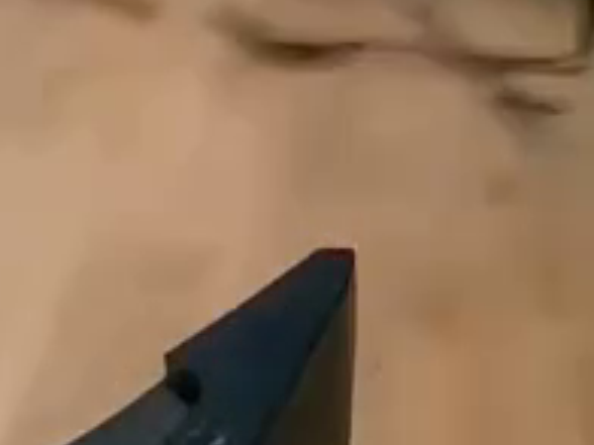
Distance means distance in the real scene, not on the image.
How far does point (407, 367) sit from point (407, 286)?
0.040 m

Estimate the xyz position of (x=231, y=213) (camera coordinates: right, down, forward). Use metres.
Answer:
(-0.024, -0.004, 0.400)

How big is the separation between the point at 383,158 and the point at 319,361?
1.176 feet

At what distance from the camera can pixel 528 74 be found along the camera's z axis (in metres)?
0.500

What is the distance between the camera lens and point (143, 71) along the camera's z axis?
0.464 m

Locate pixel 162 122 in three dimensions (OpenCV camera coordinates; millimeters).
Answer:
(-57, -44, 438)

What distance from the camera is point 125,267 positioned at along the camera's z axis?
372 millimetres

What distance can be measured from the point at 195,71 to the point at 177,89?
0.017 meters

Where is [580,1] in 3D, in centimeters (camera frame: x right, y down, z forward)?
(17.1, -13.3, 56.7)

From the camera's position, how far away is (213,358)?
8.2cm

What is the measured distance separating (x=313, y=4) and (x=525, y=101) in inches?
4.99

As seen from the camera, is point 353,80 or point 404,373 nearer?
point 404,373

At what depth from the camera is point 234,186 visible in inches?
16.25

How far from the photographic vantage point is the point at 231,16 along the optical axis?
507 millimetres

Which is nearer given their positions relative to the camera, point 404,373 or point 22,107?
point 404,373

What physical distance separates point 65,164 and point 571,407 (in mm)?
219

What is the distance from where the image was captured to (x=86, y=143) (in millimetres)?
422

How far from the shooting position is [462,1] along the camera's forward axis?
54.8cm

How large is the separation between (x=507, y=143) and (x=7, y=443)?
254 millimetres

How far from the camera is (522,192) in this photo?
0.429m
